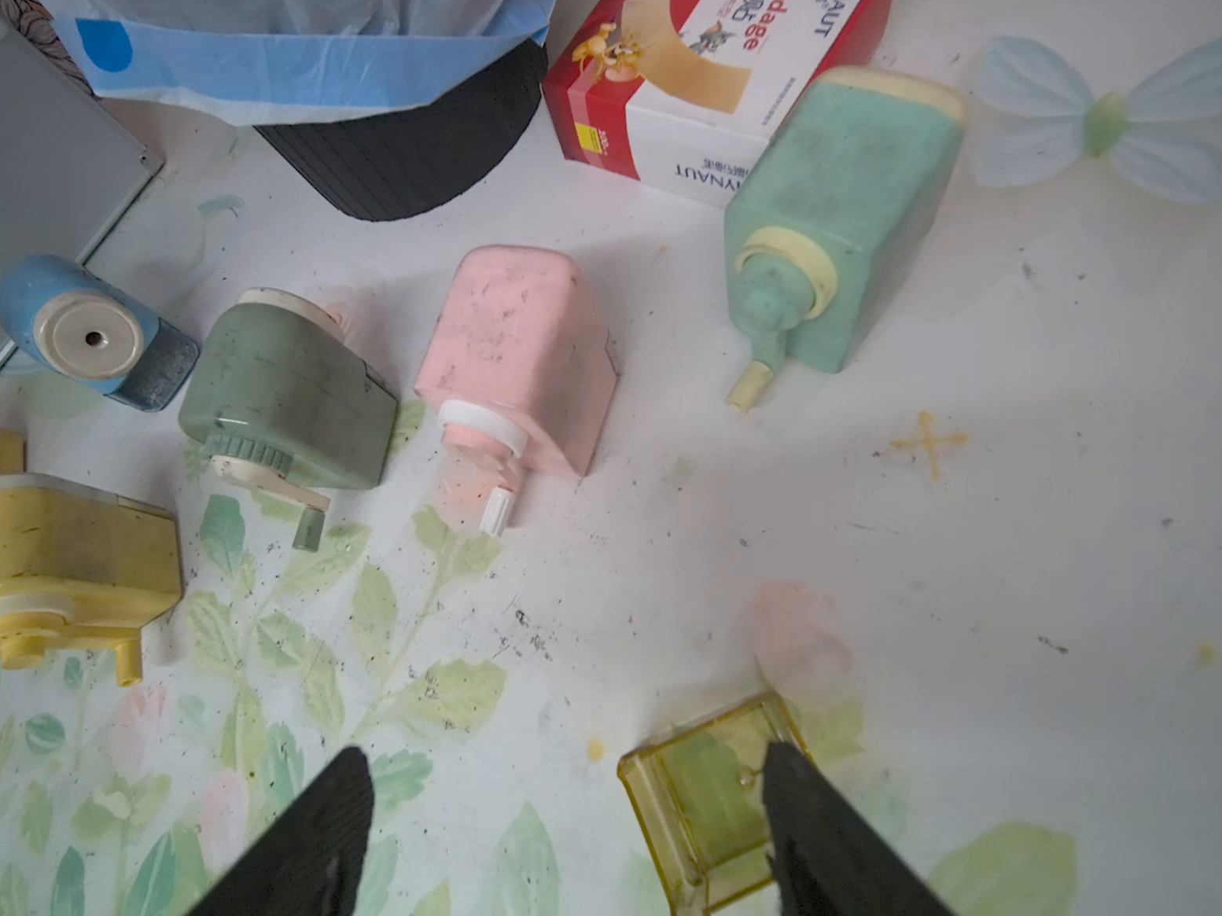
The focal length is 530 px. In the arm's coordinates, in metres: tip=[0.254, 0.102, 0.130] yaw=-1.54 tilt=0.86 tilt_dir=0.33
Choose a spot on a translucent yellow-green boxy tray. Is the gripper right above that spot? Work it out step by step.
Translucent yellow-green boxy tray: pixel (690, 776)
Going straight down, the gripper lands at: (667, 716)
Error right in the image ~ 0.007 m
Error up in the image ~ -0.018 m
Image right, in the arm's axes = (cos(yaw), sin(yaw)) = (cos(-1.54), sin(-1.54)) = (0.031, -1.000)
Image up, in the arm's axes = (-sin(yaw), cos(yaw)) = (1.000, 0.031)
Move = error right * image right + error up * image up = 0.007 * (0.031, -1.000) + (-0.018) * (1.000, 0.031) = (-0.018, -0.008) m
Goal = tip + move = (0.254, 0.102) + (-0.018, -0.008) = (0.236, 0.094) m
Distance to move = sqrt((-0.018)**2 + (-0.008)**2) = 0.01970 m
Lined up (within 0.02 m)? 0.01970 < 0.02, so yes
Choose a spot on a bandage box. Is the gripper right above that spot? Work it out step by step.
Bandage box: pixel (685, 68)
Going straight down, the gripper lands at: (667, 716)
Error right in the image ~ 0.029 m
Error up in the image ~ 0.261 m
Image right, in the arm's axes = (cos(yaw), sin(yaw)) = (cos(-1.54), sin(-1.54)) = (0.031, -1.000)
Image up, in the arm's axes = (-sin(yaw), cos(yaw)) = (1.000, 0.031)
Move = error right * image right + error up * image up = 0.029 * (0.031, -1.000) + 0.261 * (1.000, 0.031) = (0.262, -0.021) m
Goal = tip + move = (0.254, 0.102) + (0.262, -0.021) = (0.516, 0.081) m
Distance to move = sqrt(0.262**2 + (-0.021)**2) = 0.263 m
Lined up (within 0.02 m)? 0.263 >= 0.02, so no
